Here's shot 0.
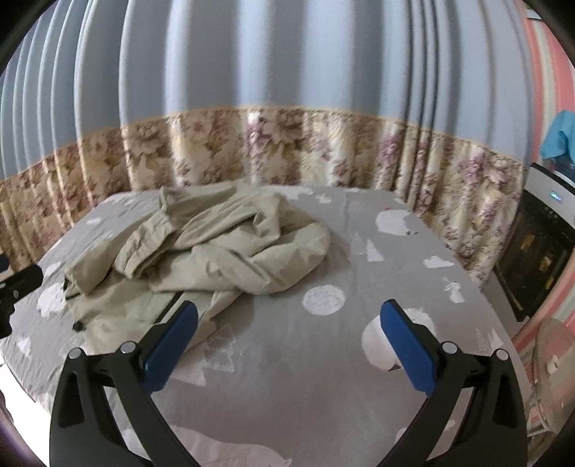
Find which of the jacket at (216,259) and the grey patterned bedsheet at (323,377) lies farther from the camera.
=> The jacket
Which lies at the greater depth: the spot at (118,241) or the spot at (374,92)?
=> The spot at (374,92)
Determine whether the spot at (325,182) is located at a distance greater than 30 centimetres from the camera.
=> Yes
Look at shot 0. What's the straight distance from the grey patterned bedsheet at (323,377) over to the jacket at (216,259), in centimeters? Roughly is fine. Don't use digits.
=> Nineteen centimetres
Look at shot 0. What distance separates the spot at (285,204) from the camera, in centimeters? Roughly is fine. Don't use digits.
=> Thirty-eight centimetres
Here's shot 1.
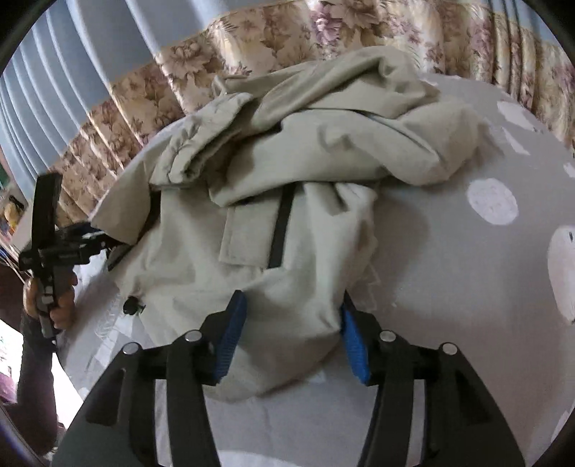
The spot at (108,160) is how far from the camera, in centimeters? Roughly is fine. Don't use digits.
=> Seventy-three centimetres
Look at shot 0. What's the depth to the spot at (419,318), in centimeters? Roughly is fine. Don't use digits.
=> Twenty-six centimetres
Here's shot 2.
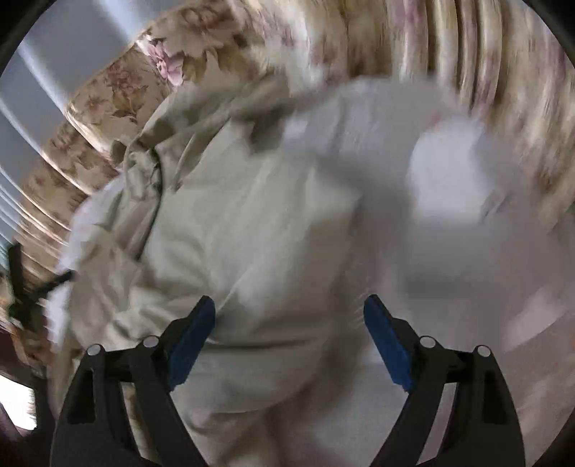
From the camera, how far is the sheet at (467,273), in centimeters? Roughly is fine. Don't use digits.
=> Eleven centimetres
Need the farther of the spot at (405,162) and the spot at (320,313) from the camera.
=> The spot at (405,162)
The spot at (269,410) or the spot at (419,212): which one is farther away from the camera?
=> The spot at (419,212)
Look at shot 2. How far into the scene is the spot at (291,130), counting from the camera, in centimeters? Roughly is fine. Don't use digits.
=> Twenty-four centimetres
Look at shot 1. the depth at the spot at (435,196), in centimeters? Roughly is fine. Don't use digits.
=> Thirteen centimetres
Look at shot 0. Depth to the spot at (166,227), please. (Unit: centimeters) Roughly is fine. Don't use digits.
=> Twenty-nine centimetres
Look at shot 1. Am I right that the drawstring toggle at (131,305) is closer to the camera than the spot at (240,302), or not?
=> No
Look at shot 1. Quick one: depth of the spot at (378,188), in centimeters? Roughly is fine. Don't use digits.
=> Fifteen centimetres
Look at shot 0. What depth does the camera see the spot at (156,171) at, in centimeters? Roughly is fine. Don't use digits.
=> Sixty-nine centimetres
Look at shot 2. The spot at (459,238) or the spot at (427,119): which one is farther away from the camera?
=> The spot at (427,119)
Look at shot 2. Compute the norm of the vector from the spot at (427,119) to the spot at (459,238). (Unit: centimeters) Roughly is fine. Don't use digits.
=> Fifteen centimetres
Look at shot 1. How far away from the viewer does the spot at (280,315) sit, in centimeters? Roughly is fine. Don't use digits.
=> Eleven centimetres
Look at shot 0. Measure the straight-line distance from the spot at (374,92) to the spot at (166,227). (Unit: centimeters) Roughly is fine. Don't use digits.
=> Seventy-one centimetres
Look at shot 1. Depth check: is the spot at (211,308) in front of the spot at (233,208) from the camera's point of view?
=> Yes
